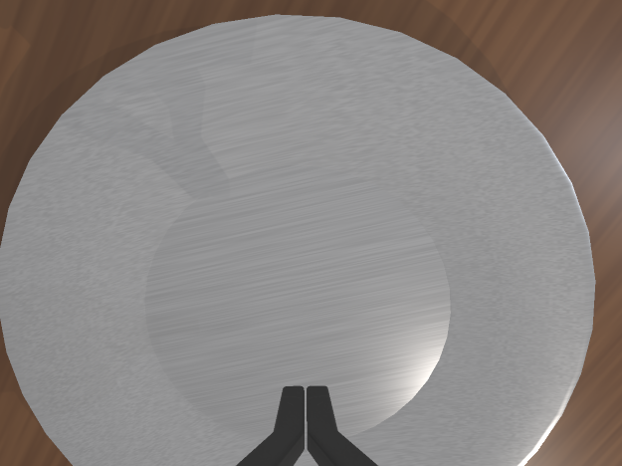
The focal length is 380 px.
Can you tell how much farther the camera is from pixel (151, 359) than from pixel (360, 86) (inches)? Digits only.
1.8
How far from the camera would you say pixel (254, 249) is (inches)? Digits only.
7.2
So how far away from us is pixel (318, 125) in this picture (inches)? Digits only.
6.4
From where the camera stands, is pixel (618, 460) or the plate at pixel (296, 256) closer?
plate at pixel (296, 256)
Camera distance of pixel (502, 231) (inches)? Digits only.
6.7
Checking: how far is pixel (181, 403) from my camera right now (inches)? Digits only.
8.1
